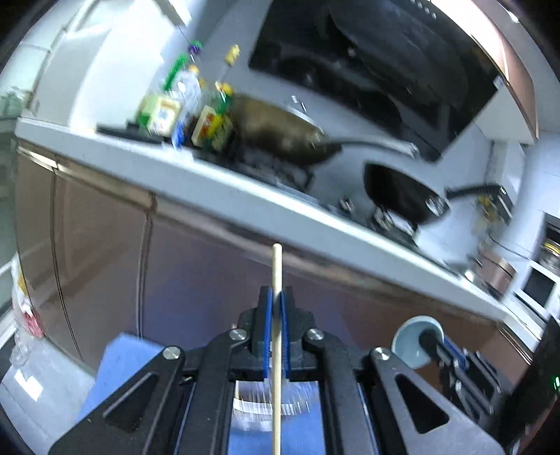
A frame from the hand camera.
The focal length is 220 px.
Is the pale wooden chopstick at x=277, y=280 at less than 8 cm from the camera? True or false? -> False.
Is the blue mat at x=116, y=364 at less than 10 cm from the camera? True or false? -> False.
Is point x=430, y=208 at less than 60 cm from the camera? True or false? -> True.
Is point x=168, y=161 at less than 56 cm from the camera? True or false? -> True.
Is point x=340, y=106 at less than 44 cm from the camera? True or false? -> False.
